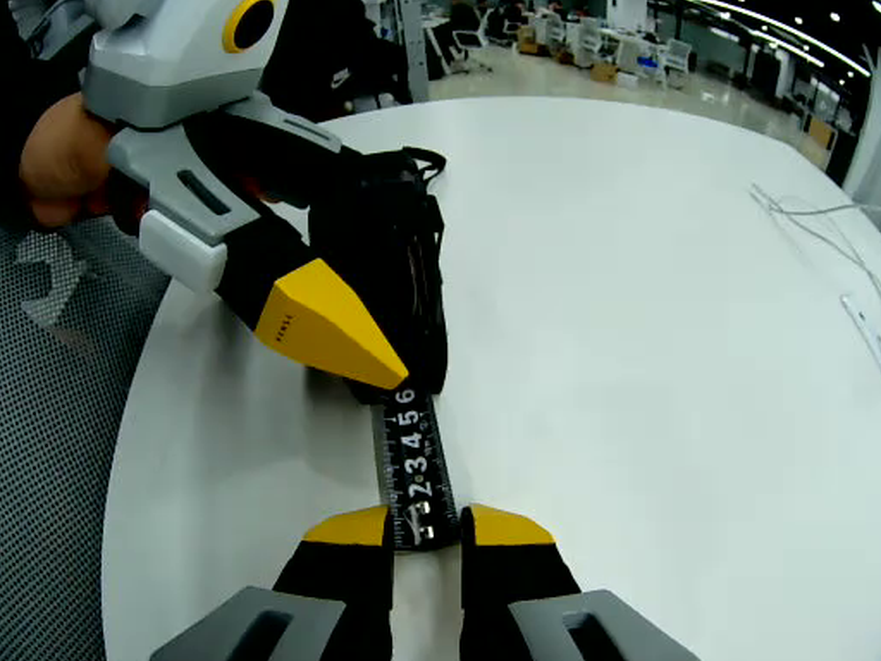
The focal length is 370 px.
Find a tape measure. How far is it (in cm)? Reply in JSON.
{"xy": [415, 482], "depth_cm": 11.5}
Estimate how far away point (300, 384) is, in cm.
16.4
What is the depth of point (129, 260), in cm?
22.7
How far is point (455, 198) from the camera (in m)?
0.242
